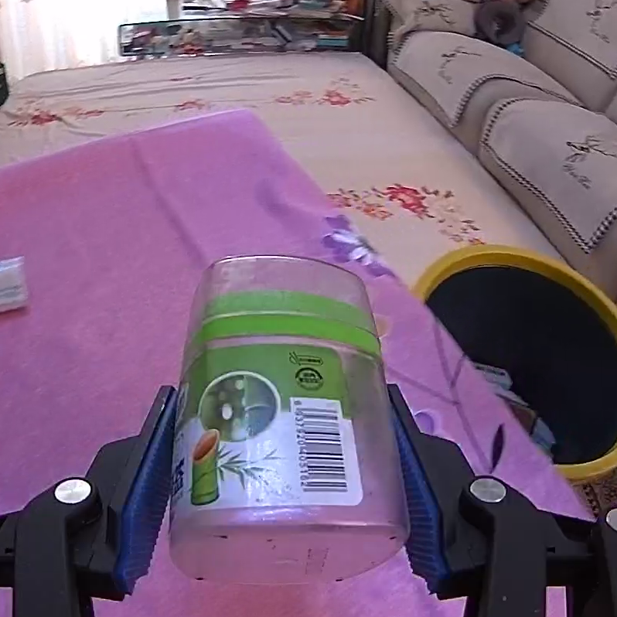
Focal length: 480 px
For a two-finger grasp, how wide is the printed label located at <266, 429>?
3.5 cm

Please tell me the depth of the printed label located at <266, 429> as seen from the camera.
8.5 cm

